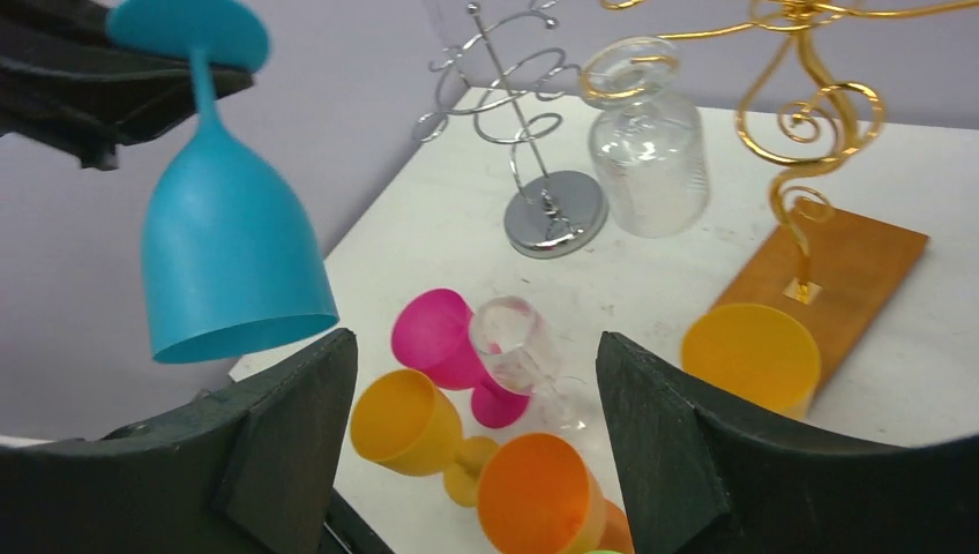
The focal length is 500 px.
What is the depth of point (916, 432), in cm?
40.2
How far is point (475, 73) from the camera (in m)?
0.980
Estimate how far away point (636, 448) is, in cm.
11.0
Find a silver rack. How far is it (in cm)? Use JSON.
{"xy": [555, 214], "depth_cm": 69.1}
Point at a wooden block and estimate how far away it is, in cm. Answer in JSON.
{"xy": [868, 251], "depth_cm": 48.0}
